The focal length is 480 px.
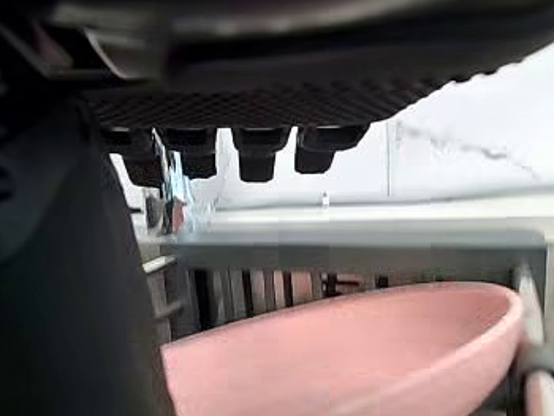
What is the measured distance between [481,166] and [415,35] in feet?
1.118

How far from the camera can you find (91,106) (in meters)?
0.061

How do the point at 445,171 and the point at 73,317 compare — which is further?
the point at 445,171

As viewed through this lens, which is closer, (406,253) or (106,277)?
(106,277)

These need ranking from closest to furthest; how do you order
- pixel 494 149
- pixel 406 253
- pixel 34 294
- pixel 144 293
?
pixel 34 294, pixel 144 293, pixel 406 253, pixel 494 149

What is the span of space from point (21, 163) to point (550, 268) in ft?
0.723

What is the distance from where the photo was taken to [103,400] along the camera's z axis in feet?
0.183

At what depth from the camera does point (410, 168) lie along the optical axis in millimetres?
384

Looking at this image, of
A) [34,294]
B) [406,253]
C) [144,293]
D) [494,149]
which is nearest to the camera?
[34,294]

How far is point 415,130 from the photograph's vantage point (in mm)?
380

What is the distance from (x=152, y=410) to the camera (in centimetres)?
6.5

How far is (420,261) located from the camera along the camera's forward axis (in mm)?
221

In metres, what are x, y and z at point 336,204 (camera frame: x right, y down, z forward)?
(0.049, -0.001, 0.411)

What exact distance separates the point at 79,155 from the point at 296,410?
6.0 centimetres

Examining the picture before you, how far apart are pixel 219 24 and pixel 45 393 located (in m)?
0.044

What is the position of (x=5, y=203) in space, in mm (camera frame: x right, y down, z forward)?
(-28, 0, 46)

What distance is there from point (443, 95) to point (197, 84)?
34.3 centimetres

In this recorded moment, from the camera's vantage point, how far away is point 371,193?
15.65 inches

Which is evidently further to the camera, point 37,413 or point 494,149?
point 494,149

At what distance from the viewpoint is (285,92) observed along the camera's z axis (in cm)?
6.5

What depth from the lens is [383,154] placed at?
1.285 feet

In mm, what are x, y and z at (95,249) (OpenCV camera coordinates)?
(-22, 5, 56)

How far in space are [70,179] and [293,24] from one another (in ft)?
0.097
